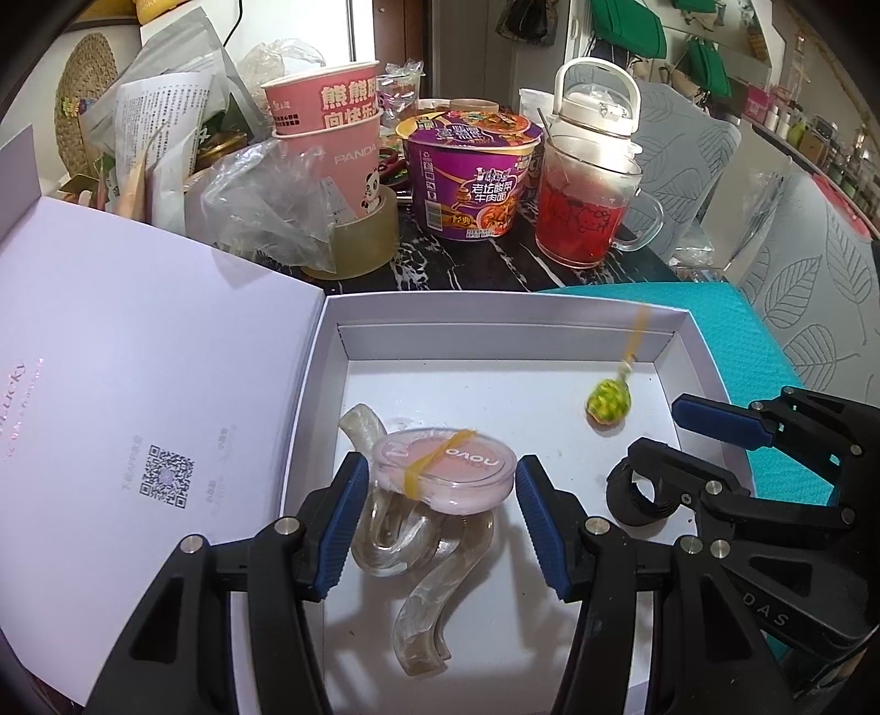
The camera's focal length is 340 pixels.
Q: To get the green charm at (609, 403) sliding away from the round pink compact, which side of it do I hit, left or right, camera view?
A: left
Q: Reading the objects left to right like words in a sentence, does the round pink compact come before or after the green charm?
A: before
